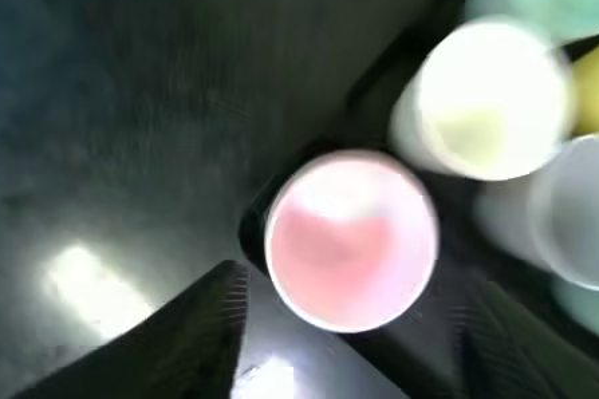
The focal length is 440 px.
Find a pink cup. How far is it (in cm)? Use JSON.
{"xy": [353, 220], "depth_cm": 21.1}
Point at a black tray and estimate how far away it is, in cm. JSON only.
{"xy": [414, 350], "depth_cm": 28.6}
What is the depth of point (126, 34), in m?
0.285
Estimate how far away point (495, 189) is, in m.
0.270
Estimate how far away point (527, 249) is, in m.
0.234
